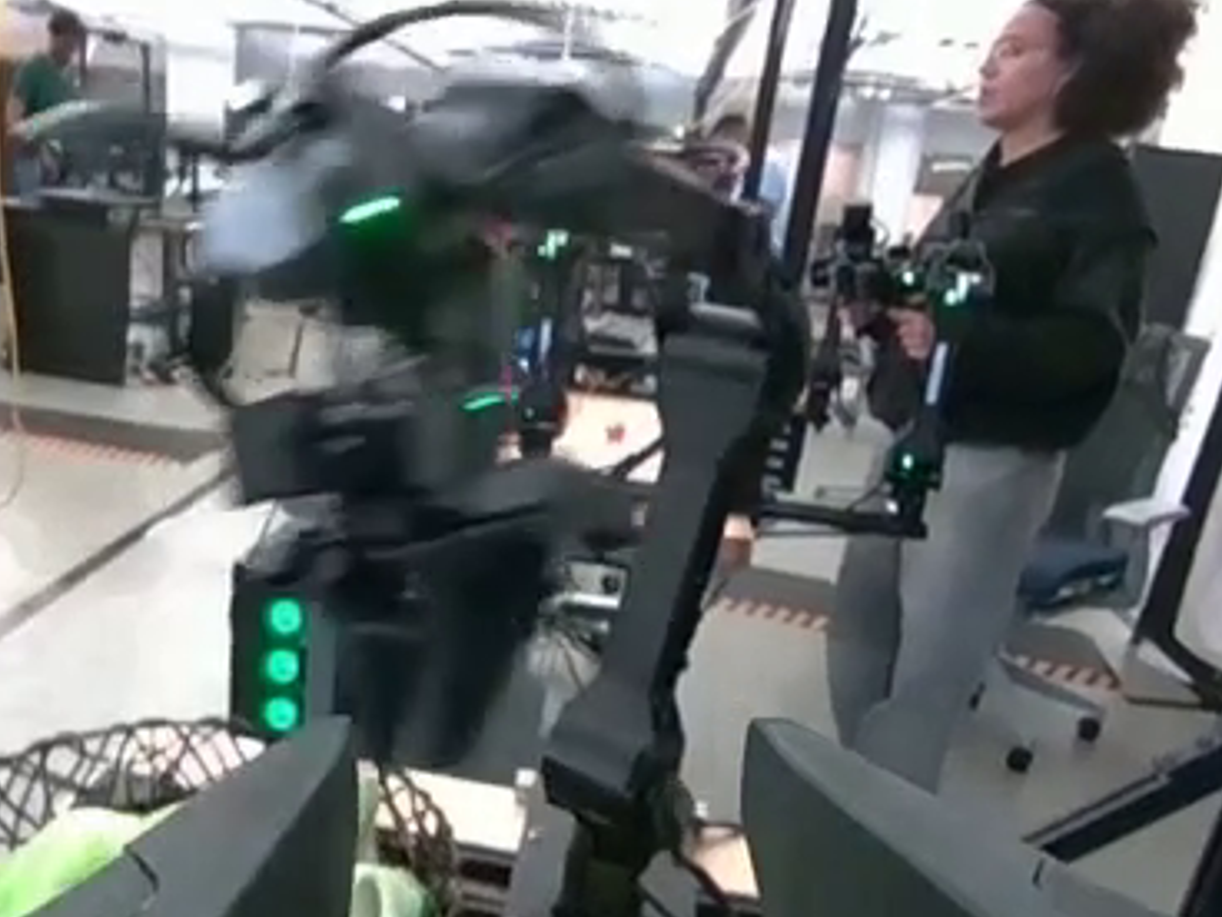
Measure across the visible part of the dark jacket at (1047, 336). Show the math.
True size ≈ 47.2 cm
Endpoints: (1031, 154), (1058, 448)
Apparent size = √((1058 - 1031)² + (448 - 154)²) = 295 px
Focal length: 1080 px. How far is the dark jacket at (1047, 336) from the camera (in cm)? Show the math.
Distance = focal length × true size / apparent size = 1080 × 47.2 / 295 = 172.8 cm
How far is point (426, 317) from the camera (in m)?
0.399
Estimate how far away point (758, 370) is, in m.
0.608
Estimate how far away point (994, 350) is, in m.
1.646
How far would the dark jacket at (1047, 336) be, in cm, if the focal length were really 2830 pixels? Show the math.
Distance = focal length × true size / apparent size = 2830 × 47.2 / 295 = 452.8 cm
